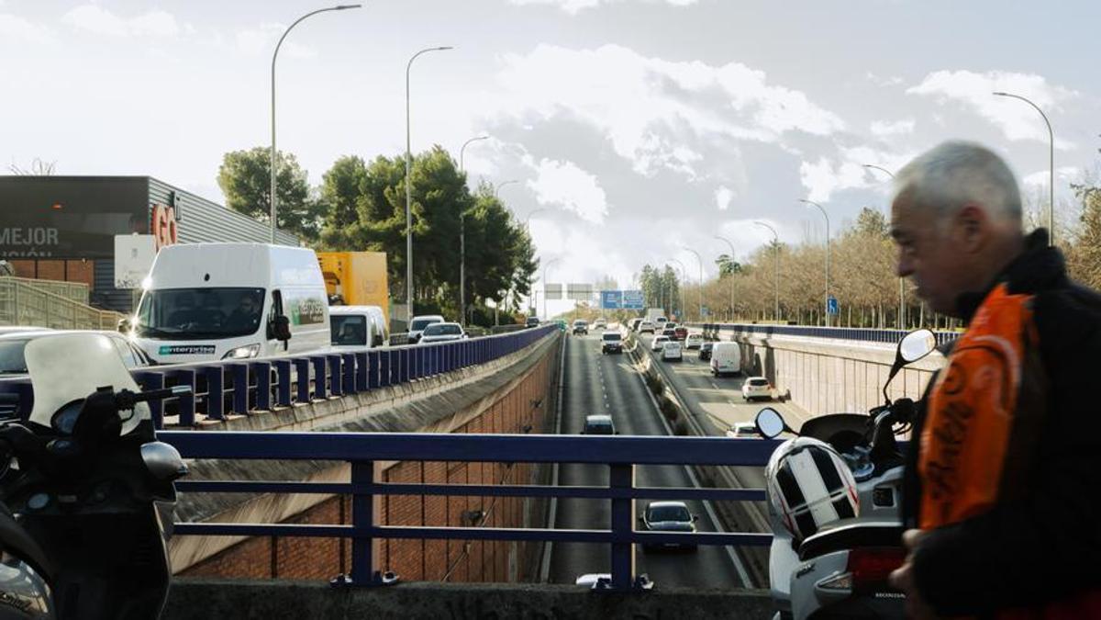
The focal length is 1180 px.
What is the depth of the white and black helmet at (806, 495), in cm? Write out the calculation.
Opposite edges: (801, 437), (801, 540)
Physical size ≈ 27.4 cm
Apparent size = 540 − 437 = 103 px
Depth = focal length × physical size ÷ apparent size = 1180 × 27.4 ÷ 103 = 313.9 cm
